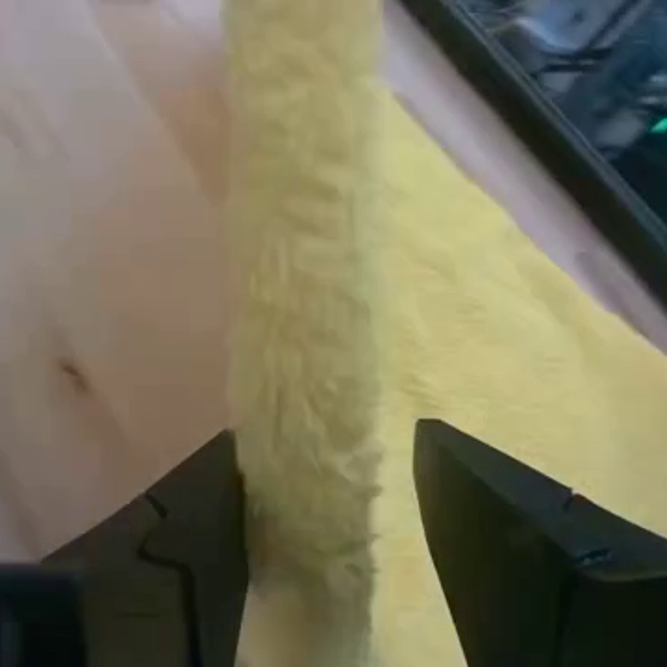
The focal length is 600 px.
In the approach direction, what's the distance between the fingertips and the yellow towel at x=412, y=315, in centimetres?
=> It's 10.6 cm.
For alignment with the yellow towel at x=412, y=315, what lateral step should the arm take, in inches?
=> It's 1.4 in to the right.
